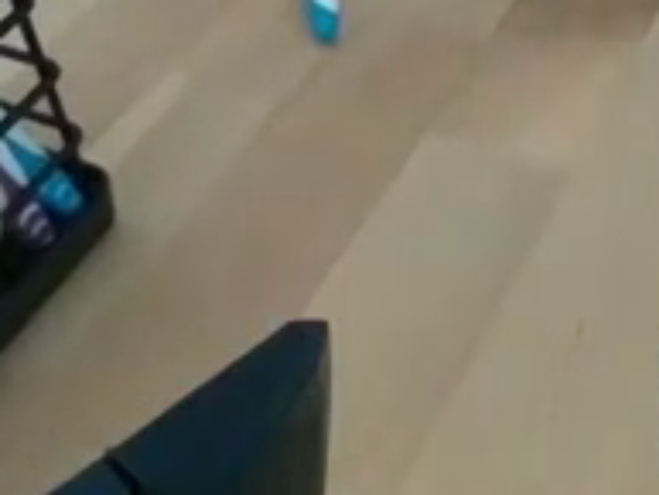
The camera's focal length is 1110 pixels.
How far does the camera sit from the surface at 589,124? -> roughly 33.6 cm
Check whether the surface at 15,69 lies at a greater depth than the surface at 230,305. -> yep
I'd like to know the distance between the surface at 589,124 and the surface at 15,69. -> roughly 19.6 cm
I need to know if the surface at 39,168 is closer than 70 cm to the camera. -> yep
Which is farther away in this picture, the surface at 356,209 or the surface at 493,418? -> the surface at 356,209
